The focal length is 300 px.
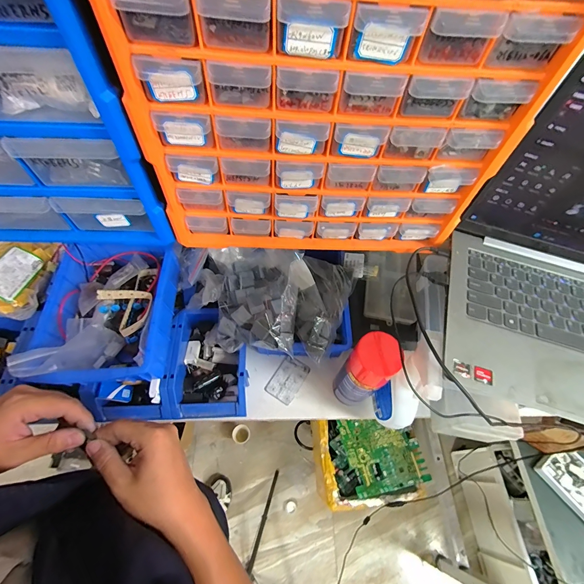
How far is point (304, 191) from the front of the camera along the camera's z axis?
0.360 meters

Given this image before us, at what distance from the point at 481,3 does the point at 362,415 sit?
21.09 inches

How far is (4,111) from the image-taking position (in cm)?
28.5

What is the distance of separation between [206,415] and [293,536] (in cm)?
107.0

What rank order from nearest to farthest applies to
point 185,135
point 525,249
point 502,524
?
point 185,135, point 525,249, point 502,524

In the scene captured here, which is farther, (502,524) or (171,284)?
(502,524)

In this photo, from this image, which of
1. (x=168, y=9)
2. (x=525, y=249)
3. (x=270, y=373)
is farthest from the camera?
(x=270, y=373)

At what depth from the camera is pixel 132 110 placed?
27.1 centimetres

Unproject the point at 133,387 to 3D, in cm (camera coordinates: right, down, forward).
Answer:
(-26.9, 16.2, 51.3)

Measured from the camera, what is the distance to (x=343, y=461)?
3.625 ft

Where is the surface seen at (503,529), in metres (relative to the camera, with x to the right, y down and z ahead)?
(0.745, 0.837, 1.065)

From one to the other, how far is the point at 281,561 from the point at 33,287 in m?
1.301

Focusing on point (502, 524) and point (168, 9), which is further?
point (502, 524)

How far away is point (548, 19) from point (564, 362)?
33.0 centimetres

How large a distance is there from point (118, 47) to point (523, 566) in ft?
5.169

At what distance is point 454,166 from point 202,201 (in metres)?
0.285

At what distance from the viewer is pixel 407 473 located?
3.254 ft

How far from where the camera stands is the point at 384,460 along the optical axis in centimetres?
101.0

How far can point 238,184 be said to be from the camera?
0.354 metres

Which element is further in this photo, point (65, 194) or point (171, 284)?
point (171, 284)

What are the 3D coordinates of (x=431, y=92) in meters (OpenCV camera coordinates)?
(0.119, -0.170, 0.258)

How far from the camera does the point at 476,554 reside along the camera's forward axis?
1.204 meters

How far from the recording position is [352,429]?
1.063 metres
